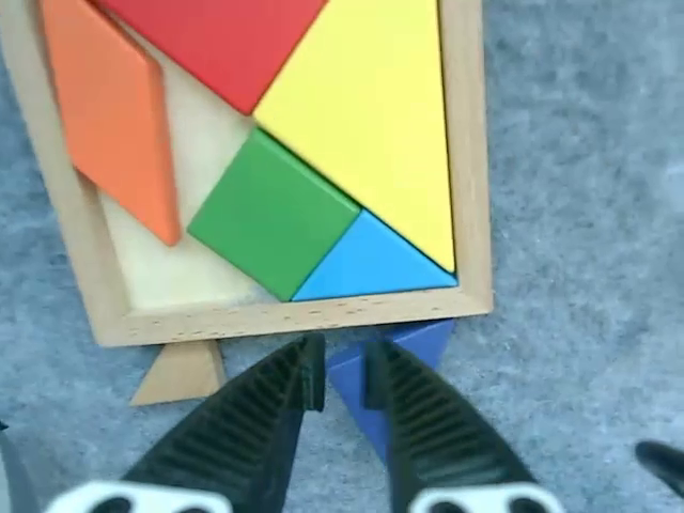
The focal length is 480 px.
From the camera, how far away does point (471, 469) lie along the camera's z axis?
81 mm

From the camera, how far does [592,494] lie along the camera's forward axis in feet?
0.574

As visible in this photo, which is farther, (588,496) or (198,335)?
(588,496)

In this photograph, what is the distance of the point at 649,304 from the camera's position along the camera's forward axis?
5.83 inches

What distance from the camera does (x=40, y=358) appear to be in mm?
173

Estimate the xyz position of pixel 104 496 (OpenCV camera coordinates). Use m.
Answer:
(-0.037, 0.036, 0.072)

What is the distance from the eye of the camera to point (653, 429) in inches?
6.44

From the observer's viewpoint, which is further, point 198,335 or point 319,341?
point 198,335

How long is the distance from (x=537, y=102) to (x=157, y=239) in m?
0.115

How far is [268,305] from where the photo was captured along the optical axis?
0.476ft

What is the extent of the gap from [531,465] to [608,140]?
0.114m

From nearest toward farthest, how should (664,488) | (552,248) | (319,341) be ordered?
(319,341) → (552,248) → (664,488)

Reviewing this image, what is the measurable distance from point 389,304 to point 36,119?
11.0 cm

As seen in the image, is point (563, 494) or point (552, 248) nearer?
point (552, 248)

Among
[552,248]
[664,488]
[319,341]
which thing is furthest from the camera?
[664,488]

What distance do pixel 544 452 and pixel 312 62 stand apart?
149 millimetres

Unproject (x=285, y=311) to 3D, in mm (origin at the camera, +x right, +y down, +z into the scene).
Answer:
(-21, 17, 145)

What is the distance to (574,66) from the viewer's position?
12.6 centimetres

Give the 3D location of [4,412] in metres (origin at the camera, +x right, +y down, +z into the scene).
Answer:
(-0.133, 0.059, 0.183)

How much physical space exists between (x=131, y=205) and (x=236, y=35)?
2.13 inches

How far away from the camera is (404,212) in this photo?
133 millimetres

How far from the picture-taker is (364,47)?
0.393ft

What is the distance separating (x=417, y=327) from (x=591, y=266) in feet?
0.181
